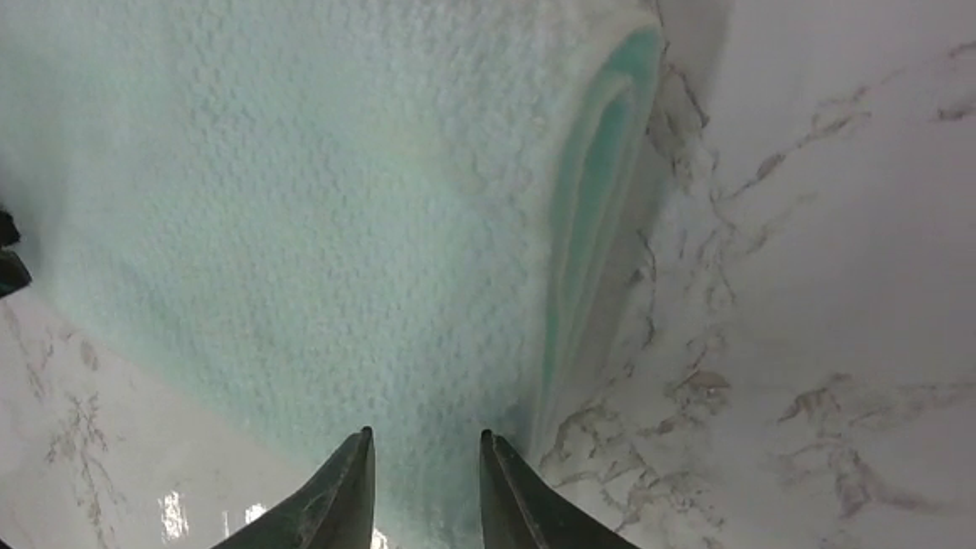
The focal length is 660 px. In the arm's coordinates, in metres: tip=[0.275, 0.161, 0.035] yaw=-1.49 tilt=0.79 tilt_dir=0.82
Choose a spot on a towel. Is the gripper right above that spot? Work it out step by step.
Towel: at (315, 181)
Where the gripper would land: (455, 431)
Gap right in the image: about -0.042 m
Gap up in the image: about 0.057 m
Image right, in the arm's axes = (cos(yaw), sin(yaw)) = (cos(-1.49), sin(-1.49)) = (0.081, -0.997)
Image up, in the arm's axes = (-sin(yaw), cos(yaw)) = (0.997, 0.081)
Move = gap right * image right + gap up * image up = -0.042 * (0.081, -0.997) + 0.057 * (0.997, 0.081) = (0.053, 0.046) m
Target = tip + move = (0.275, 0.161) + (0.053, 0.046) = (0.328, 0.207) m
Length of the move = sqrt(0.053^2 + 0.046^2) = 0.070 m
Lined up (within 0.02 m)? 0.070 >= 0.02, so no
